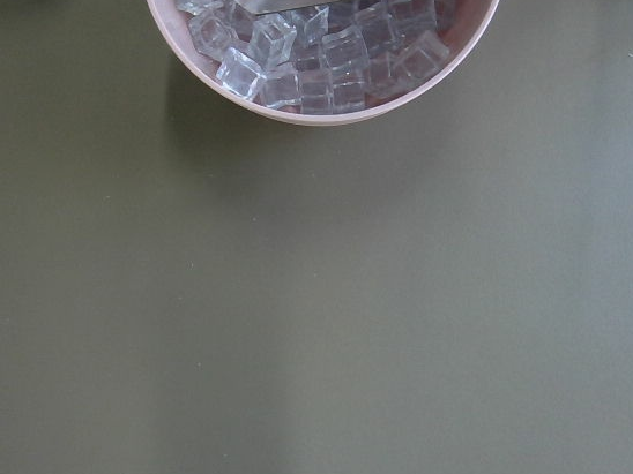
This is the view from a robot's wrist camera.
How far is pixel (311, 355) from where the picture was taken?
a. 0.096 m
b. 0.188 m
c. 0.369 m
c

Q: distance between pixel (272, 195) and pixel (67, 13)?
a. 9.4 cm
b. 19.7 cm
b

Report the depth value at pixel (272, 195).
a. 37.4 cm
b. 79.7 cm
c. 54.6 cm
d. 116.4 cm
a

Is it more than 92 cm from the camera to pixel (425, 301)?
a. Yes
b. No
b

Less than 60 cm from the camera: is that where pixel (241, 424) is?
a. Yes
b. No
a

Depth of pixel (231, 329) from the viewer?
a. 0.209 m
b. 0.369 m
b

